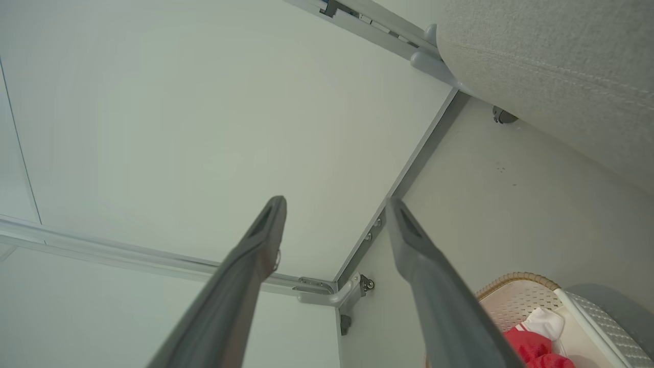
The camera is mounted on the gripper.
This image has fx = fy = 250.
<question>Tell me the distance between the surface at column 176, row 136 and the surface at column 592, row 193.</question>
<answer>About 38.3in apart.</answer>
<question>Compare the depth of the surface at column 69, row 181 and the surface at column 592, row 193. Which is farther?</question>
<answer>The surface at column 69, row 181 sits farther back.</answer>
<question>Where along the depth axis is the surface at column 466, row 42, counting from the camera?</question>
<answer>Its depth is about 12.6in.</answer>
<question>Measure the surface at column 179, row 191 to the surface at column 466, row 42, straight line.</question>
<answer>About 34.8in, straight-line.</answer>
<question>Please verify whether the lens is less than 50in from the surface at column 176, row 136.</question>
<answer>yes</answer>
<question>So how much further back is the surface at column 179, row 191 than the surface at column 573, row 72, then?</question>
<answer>25.9in.</answer>
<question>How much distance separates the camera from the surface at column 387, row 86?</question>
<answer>Somewhere near 28.0in.</answer>
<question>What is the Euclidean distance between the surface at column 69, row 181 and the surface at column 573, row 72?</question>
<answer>It's about 47.4in.</answer>
